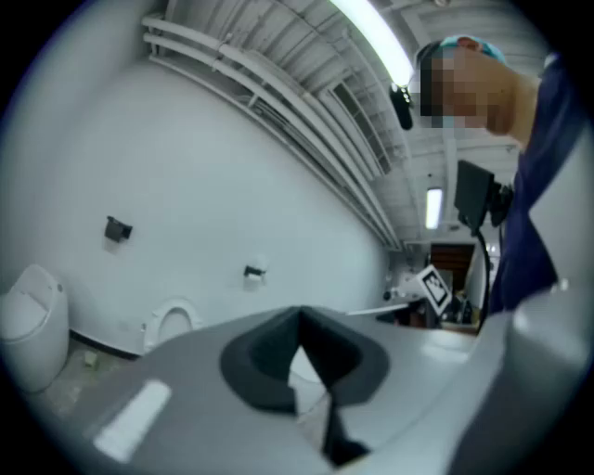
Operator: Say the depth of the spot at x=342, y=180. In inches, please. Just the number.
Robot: 75.0
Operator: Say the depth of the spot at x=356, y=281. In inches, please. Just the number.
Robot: 100.7
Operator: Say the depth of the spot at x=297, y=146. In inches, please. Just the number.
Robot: 59.3
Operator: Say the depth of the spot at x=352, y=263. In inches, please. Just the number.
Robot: 94.8
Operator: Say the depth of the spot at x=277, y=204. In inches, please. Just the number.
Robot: 55.1
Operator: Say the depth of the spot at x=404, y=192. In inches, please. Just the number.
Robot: 78.2
